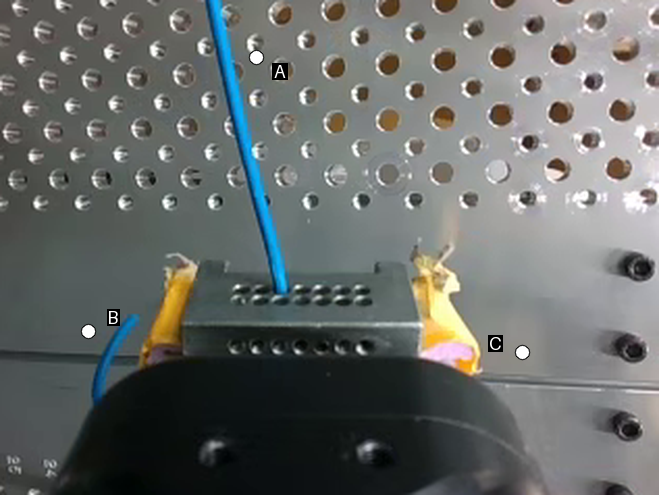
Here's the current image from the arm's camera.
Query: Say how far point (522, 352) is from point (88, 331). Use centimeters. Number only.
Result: 19.8
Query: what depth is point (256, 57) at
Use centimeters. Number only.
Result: 26.2
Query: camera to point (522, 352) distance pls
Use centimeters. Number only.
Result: 26.0
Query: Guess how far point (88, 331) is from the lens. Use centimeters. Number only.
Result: 29.6
